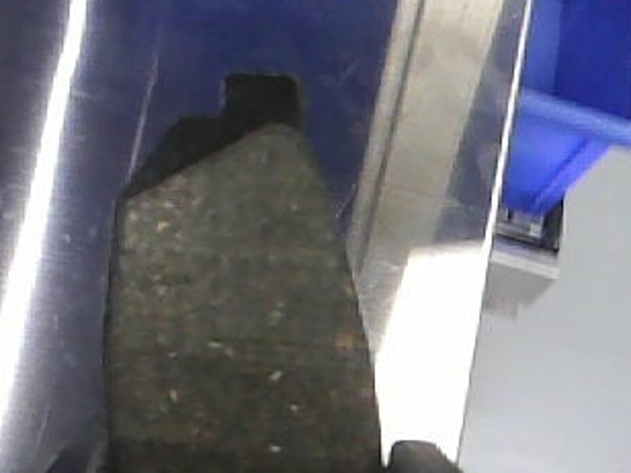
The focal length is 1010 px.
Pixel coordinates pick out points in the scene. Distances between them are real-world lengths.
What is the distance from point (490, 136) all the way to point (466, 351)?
8.7 cm

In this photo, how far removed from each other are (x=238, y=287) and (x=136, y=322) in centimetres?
1.4

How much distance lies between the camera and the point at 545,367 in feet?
4.21

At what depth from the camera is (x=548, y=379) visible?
1273 mm

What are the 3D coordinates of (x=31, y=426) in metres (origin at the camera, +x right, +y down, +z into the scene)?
(-0.085, 0.057, 0.298)

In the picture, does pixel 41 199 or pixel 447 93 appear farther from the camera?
pixel 447 93

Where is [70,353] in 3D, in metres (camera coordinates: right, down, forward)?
(-0.076, 0.036, 0.311)

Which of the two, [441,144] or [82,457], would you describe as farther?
[441,144]

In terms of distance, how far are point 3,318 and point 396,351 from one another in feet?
0.41

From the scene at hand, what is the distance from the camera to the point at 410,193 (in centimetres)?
35.6

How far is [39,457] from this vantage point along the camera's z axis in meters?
0.29

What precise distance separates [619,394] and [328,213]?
122.0 cm

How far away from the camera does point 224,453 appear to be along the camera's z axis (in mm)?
130

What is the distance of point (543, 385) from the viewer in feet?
4.16

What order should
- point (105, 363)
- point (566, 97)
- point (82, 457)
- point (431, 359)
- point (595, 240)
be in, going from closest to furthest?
point (82, 457) < point (105, 363) < point (431, 359) < point (566, 97) < point (595, 240)

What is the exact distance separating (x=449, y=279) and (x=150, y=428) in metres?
0.22

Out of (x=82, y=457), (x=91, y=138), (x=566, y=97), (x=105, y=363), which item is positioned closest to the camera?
(x=82, y=457)

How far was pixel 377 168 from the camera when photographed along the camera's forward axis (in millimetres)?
360

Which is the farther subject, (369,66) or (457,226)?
(369,66)

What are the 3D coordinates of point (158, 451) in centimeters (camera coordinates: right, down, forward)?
(-2.0, 2.8, 13.0)

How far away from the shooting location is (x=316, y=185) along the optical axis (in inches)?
5.51

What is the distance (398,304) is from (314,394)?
7.90 inches

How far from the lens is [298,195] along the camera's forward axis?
139 millimetres
